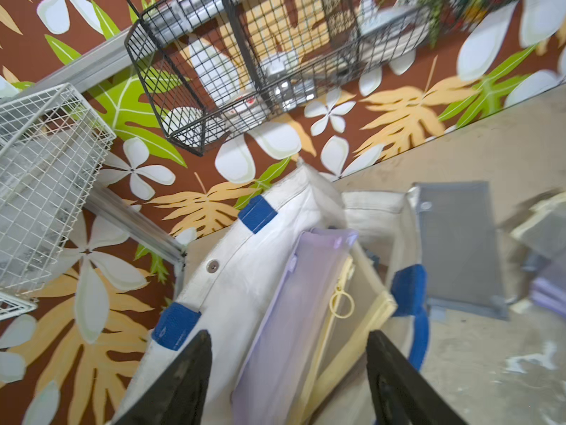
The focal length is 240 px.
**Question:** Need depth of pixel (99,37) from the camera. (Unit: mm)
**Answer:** Its depth is about 325 mm.

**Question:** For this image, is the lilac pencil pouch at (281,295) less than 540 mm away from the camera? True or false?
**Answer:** true

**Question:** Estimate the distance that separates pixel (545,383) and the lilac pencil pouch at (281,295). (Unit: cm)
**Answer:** The distance is about 32.7 cm.

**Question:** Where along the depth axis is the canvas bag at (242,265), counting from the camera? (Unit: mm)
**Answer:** Close to 307 mm.

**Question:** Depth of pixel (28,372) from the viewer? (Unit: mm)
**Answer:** Somewhere near 324 mm.

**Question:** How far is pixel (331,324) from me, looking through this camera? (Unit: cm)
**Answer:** 23.9 cm, roughly.

